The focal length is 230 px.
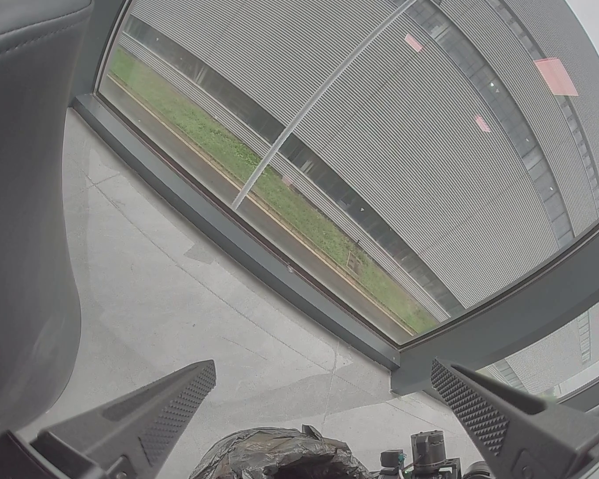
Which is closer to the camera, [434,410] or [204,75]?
[204,75]

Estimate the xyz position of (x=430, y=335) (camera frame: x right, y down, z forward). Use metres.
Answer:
(0.446, 0.331, 0.668)

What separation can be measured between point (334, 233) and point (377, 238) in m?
0.11

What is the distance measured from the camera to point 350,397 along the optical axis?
0.54 meters

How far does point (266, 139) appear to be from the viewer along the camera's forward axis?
20.12 inches

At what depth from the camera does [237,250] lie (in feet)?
1.96

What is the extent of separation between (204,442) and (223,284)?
13.49 inches

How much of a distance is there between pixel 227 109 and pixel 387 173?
400 mm

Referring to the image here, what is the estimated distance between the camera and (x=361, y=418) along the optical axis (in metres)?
0.51

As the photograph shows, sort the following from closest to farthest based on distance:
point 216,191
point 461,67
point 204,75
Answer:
point 461,67 → point 204,75 → point 216,191

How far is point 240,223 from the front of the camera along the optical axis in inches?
25.31

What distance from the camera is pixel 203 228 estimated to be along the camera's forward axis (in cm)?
59.1

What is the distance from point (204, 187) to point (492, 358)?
3.118ft

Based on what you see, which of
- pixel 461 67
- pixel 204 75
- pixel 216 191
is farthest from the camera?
pixel 216 191

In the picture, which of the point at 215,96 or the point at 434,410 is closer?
the point at 215,96

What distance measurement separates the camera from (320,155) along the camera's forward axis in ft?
1.62

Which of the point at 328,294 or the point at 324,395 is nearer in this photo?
the point at 324,395

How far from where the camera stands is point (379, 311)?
68.4 cm

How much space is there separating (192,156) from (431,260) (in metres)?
0.70

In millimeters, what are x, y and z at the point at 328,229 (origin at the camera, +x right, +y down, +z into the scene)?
(76, -26, 587)

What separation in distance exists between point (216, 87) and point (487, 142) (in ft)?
2.04

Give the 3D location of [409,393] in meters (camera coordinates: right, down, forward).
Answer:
(0.367, 0.527, 0.626)

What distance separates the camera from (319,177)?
1.717 ft
